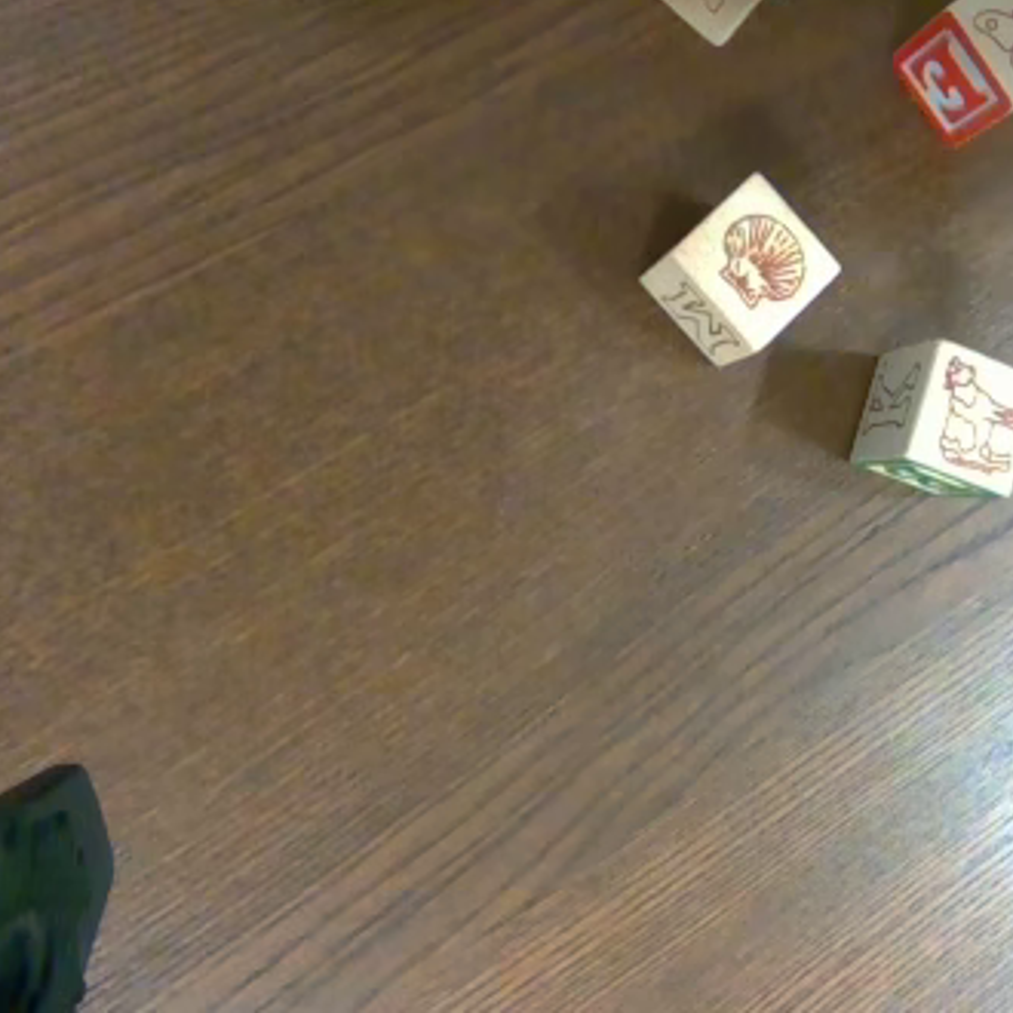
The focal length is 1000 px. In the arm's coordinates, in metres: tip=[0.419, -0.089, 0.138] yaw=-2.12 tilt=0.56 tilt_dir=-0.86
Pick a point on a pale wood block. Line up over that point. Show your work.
Pale wood block: pixel (950, 403)
Going straight down, the gripper lands at: (484, 645)
Gap right in the picture ≈ 0.106 m
Gap up in the picture ≈ 0.058 m
Picture right, in the arm's axes = (cos(yaw), sin(yaw)) = (cos(-2.12), sin(-2.12)) = (-0.522, -0.853)
Picture up, in the arm's axes = (-sin(yaw), cos(yaw)) = (0.853, -0.522)
Move = gap right · picture right + gap up · picture up = 0.106 · (-0.522, -0.853) + 0.058 · (0.853, -0.522) = (-0.006, -0.121) m
Target = tip + move = (0.419, -0.089) + (-0.006, -0.121) = (0.413, -0.210) m
Distance to move = √((-0.006)² + (-0.121)²) = 0.121 m
Already lined up (within 0.02 m)? 0.121 ≥ 0.02, so no
